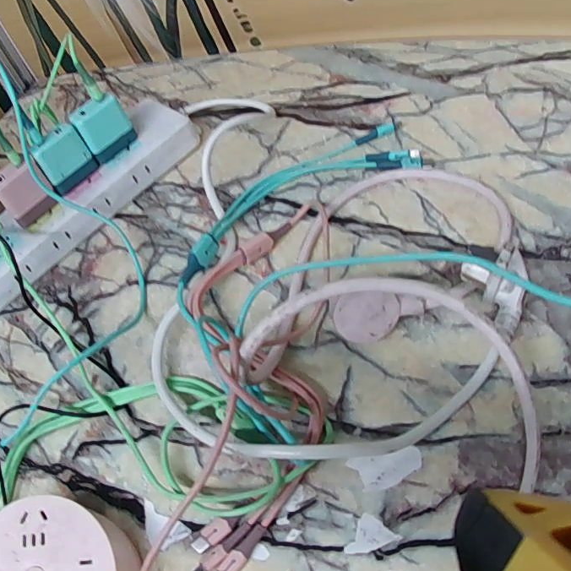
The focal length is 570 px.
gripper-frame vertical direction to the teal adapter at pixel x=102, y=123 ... down
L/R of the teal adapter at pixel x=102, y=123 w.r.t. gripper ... left
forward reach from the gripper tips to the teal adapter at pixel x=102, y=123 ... 37.2 cm
